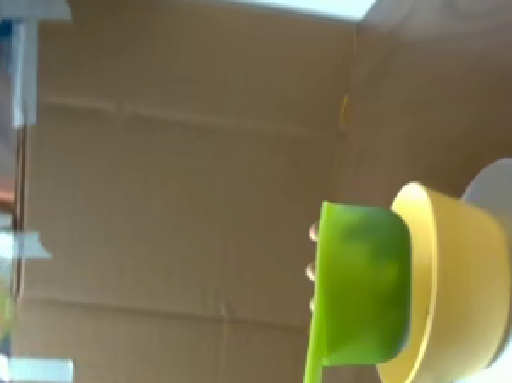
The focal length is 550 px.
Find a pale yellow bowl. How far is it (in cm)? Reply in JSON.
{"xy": [460, 310], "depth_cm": 26.3}
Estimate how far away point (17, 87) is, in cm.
100.3
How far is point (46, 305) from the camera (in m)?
1.086
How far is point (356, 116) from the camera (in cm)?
93.3
